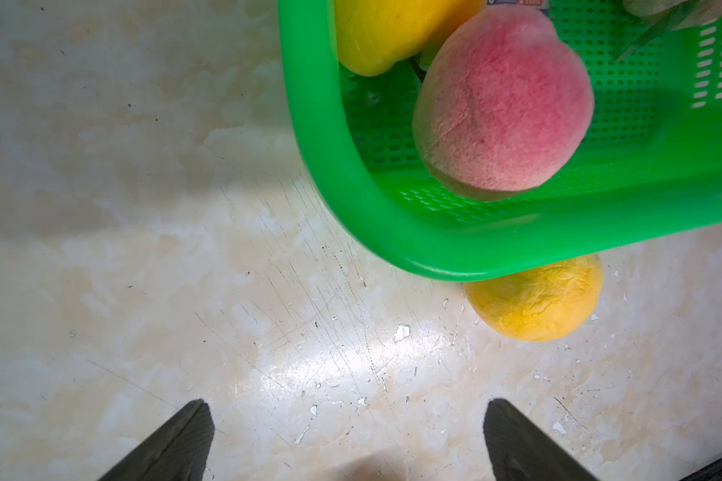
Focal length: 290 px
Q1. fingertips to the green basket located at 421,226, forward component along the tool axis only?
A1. Estimated 3.2cm.

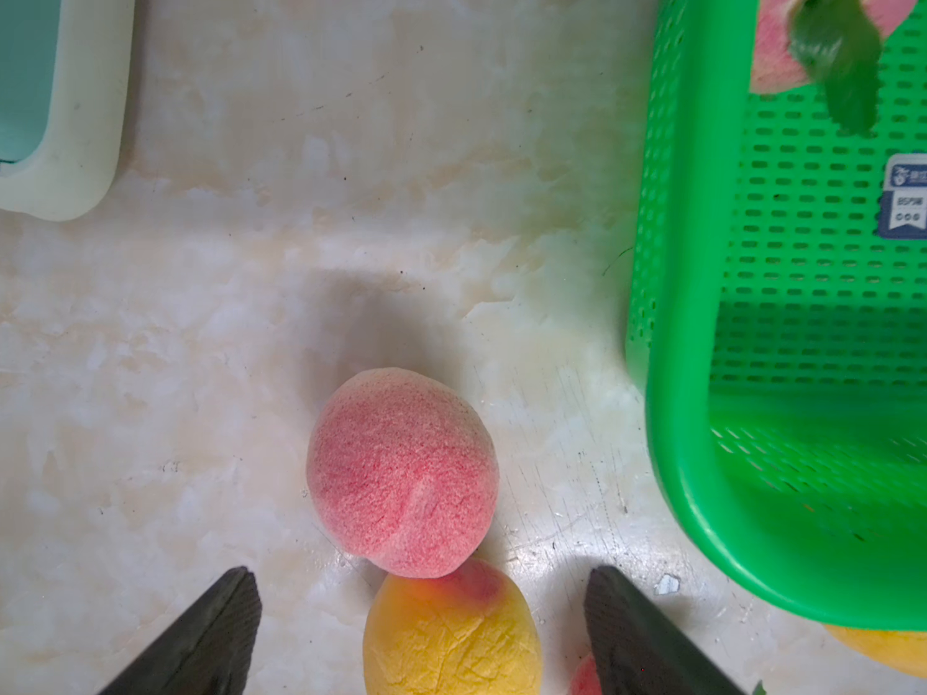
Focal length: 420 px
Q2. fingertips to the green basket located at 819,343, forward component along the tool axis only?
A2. Estimated 11.4cm.

